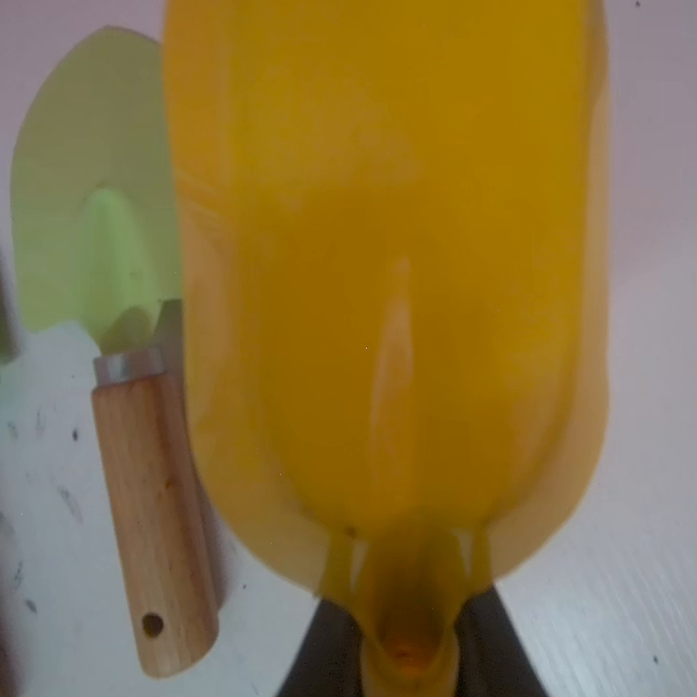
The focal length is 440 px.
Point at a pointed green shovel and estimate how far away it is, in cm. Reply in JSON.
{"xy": [94, 213], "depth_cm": 13.6}
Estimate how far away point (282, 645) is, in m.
0.145
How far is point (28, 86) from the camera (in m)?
0.156
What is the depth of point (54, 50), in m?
0.157
